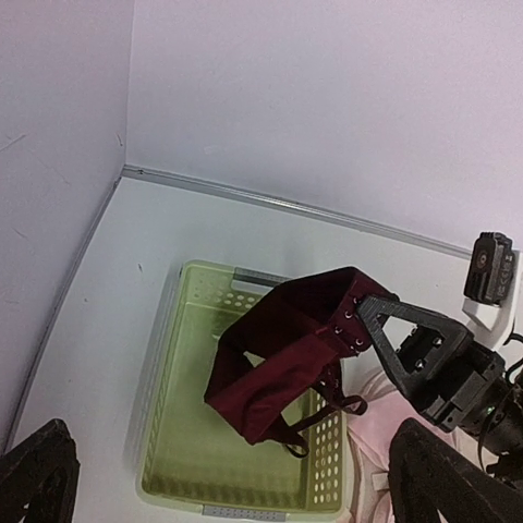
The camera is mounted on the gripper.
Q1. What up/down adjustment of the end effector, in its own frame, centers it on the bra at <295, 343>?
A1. down by 91 mm

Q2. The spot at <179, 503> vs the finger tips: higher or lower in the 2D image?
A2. lower

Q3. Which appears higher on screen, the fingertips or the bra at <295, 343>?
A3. the bra at <295, 343>

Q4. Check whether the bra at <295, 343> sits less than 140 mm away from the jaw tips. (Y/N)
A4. N

